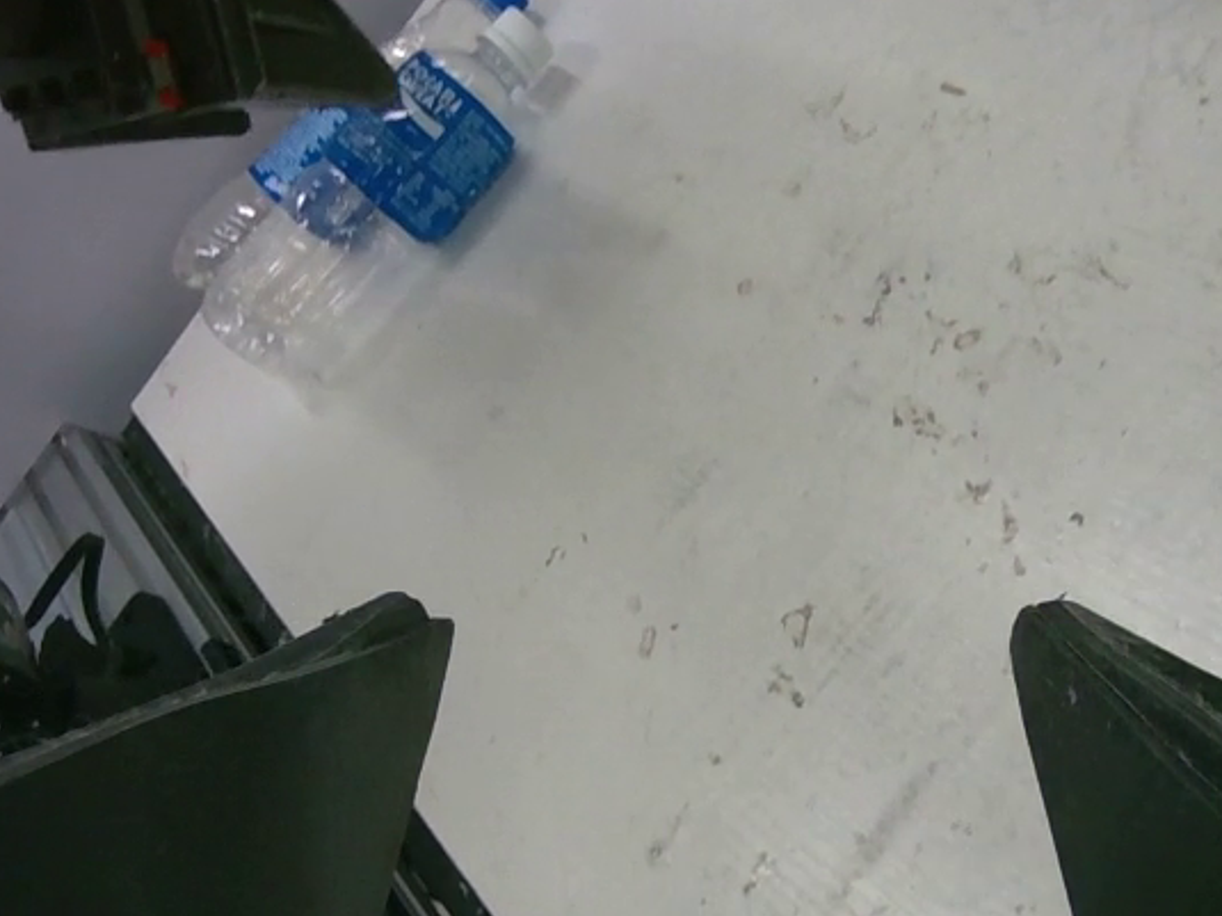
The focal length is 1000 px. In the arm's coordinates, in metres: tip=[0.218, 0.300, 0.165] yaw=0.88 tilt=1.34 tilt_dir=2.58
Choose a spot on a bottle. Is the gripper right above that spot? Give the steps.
Bottle: pixel (414, 163)
Where the gripper would land: (1016, 771)
Error right in the image: about -0.237 m
Error up in the image: about 0.290 m
Image right, in the arm's axes = (cos(yaw), sin(yaw)) = (cos(0.88), sin(0.88)) = (0.637, 0.771)
Image up, in the arm's axes = (-sin(yaw), cos(yaw)) = (-0.771, 0.637)
Move = error right * image right + error up * image up = -0.237 * (0.637, 0.771) + 0.290 * (-0.771, 0.637) = (-0.375, 0.002) m
Goal = tip + move = (0.218, 0.300) + (-0.375, 0.002) = (-0.157, 0.302) m
Length of the move = sqrt((-0.375)^2 + 0.002^2) = 0.375 m
Lined up (within 0.02 m)? 0.375 >= 0.02, so no
